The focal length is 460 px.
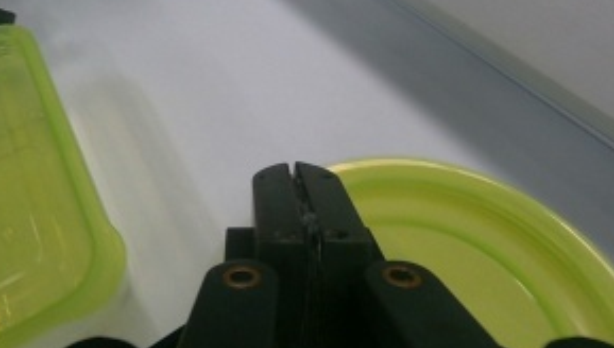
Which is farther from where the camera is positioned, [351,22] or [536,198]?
[351,22]

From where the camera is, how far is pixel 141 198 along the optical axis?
0.208 m

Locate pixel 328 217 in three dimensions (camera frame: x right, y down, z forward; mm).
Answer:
(4, 8, 88)

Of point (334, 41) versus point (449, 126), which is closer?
point (449, 126)

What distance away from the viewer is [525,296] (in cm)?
17.7

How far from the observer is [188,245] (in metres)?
0.196

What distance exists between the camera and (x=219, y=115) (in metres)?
0.228

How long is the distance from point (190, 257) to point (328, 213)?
0.398ft

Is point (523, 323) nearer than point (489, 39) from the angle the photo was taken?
Yes

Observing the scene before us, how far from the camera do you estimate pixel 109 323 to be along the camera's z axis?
18.1 cm

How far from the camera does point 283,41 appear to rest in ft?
0.817

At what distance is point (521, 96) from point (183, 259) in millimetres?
168

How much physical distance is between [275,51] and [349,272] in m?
0.186

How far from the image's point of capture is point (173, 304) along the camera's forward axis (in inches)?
7.26

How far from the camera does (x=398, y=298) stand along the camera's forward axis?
68 millimetres

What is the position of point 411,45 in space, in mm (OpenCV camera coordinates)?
(51, -65, 240)

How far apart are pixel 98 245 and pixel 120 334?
57mm

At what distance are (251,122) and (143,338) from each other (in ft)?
0.360

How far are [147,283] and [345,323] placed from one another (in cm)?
13.3

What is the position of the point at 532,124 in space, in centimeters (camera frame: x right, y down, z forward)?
(9.7, -2.2, 21.4)

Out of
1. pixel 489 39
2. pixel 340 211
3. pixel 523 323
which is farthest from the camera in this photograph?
pixel 489 39

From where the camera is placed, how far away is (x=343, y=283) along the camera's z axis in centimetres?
8.0

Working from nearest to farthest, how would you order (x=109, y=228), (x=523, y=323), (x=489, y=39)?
(x=109, y=228) → (x=523, y=323) → (x=489, y=39)
